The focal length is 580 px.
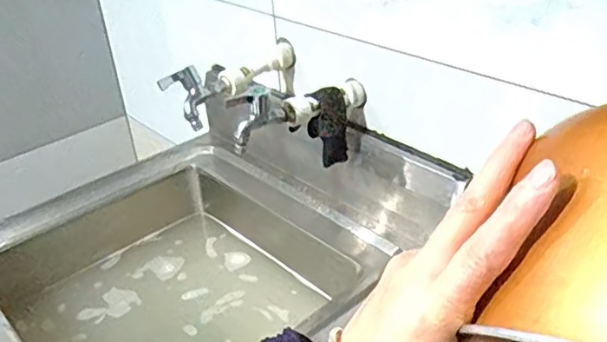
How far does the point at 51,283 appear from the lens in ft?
3.202

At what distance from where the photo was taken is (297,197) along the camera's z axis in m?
1.004

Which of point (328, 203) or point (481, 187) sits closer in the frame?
point (481, 187)

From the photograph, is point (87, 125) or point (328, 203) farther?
point (87, 125)

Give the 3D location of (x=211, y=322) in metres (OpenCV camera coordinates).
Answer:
(-0.146, 0.239, 0.913)

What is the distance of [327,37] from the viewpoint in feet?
3.052

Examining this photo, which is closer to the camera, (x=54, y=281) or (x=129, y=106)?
(x=54, y=281)

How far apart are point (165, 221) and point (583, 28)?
807 millimetres

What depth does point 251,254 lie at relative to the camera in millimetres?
1057

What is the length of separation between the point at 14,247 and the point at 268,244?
0.418 meters

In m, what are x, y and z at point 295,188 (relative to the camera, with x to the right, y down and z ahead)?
(-0.014, 0.031, 1.013)

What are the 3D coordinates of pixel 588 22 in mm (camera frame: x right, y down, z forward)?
(301, -157, 610)

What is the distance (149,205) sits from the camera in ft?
3.580

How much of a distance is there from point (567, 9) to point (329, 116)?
349mm

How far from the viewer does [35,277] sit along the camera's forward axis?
37.80 inches

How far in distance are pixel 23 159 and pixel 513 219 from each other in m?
1.584

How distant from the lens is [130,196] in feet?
3.539

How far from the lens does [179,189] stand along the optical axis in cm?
112.7

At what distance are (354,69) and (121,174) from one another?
1.610 ft

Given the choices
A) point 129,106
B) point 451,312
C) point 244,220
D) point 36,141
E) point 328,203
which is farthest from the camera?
point 129,106

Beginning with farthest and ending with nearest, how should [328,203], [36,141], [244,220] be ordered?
1. [36,141]
2. [244,220]
3. [328,203]

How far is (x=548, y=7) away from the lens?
656 mm

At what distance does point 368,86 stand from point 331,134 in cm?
10.1
